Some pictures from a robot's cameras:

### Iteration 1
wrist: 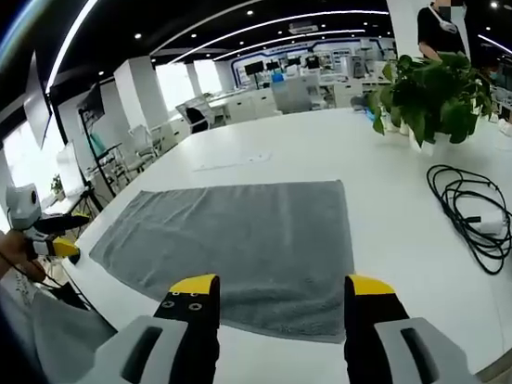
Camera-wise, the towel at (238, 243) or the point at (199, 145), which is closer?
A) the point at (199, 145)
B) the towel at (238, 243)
B
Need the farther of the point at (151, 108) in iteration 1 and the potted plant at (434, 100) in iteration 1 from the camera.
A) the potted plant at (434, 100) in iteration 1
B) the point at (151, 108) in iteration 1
B
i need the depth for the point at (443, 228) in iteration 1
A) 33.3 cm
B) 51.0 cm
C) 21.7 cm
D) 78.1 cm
C

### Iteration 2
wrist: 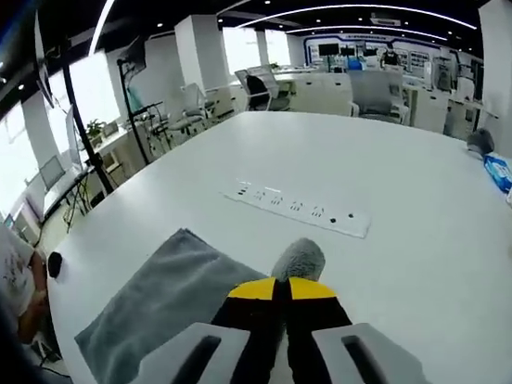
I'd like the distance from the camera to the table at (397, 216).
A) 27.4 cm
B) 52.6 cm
A
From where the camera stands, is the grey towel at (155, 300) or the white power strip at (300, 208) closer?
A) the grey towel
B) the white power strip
A
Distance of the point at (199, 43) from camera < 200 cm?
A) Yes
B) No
B

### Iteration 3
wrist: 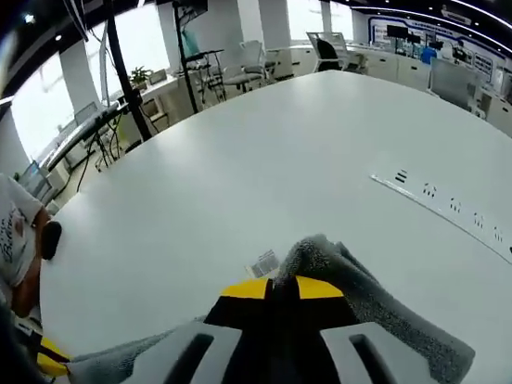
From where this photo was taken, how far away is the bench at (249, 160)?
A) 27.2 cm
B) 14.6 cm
A
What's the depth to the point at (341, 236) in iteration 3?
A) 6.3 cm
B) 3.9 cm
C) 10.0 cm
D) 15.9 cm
D
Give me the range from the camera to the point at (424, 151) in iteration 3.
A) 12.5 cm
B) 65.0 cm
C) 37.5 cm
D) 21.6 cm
D
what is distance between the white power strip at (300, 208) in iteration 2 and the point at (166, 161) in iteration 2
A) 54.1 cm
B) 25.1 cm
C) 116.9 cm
A
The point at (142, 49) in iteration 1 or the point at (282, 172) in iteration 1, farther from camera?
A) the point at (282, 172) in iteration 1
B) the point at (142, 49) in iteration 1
B
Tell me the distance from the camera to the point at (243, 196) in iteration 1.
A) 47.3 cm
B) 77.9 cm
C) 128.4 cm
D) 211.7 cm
A
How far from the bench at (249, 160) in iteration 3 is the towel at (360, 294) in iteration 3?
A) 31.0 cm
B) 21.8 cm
B
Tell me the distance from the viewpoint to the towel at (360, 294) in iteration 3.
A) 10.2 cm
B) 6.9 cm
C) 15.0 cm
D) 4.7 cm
A
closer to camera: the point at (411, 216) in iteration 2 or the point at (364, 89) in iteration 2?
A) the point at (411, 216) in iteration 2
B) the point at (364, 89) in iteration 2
A
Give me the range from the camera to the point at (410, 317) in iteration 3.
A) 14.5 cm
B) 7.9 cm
B
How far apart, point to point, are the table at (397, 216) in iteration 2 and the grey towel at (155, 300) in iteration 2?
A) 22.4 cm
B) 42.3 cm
B
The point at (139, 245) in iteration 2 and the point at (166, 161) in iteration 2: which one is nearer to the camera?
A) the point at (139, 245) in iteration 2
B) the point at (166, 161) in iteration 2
A
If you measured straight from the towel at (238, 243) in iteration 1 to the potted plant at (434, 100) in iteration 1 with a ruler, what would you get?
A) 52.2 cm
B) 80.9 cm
A
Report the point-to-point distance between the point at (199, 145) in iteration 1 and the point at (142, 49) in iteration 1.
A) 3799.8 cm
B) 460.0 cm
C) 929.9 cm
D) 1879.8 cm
B
